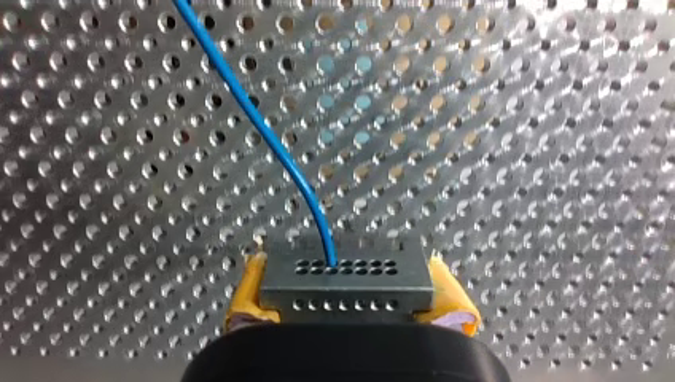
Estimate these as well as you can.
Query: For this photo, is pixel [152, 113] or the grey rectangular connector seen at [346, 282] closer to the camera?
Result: grey rectangular connector seen at [346, 282]
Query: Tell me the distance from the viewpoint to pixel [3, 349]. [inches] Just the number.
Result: 12.8
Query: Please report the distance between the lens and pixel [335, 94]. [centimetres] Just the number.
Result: 25.6
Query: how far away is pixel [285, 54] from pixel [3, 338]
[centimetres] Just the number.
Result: 26.9
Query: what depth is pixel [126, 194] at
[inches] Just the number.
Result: 11.1
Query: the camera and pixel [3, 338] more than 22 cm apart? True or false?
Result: True
